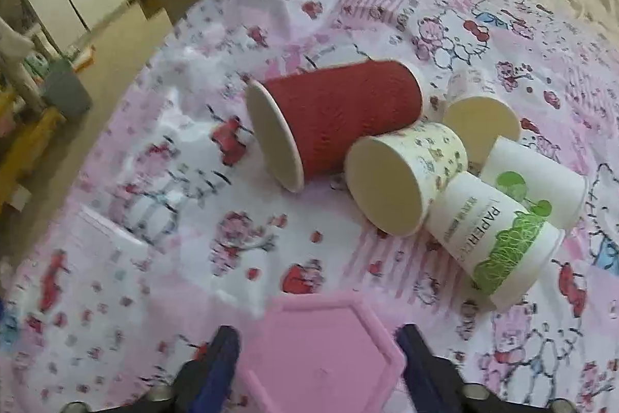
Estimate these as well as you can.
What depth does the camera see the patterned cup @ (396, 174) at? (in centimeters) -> 18.5
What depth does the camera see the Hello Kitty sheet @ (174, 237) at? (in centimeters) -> 23.2
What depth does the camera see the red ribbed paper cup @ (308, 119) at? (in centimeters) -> 18.6
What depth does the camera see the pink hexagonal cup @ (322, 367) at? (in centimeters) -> 9.4
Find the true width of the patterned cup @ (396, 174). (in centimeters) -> 6.0
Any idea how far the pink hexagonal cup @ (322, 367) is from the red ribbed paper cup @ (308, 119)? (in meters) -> 0.150
